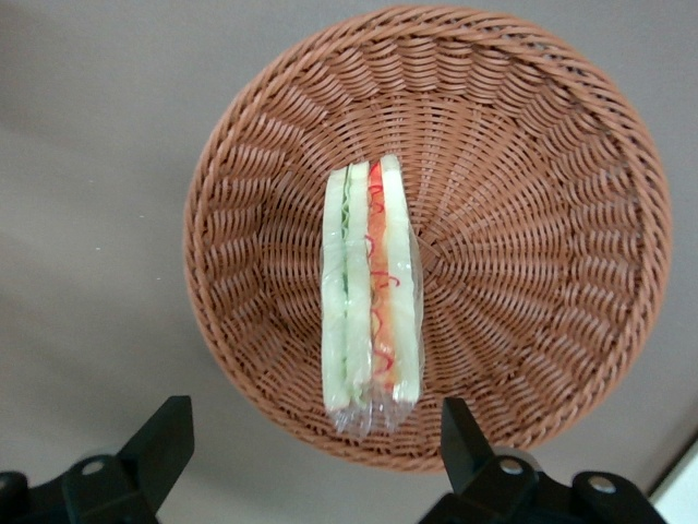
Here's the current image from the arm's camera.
How much space is there between your fingertips and the basket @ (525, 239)? (in mm)
around 192 mm
State whether the sandwich appears left or right of the gripper.
right
Tool tip moves 25 mm along its heading. Still short of the sandwich afterwards? Yes or no?
yes
In the image seen by the wrist camera, must the arm shift upward or downward to aim at the sandwich?
up
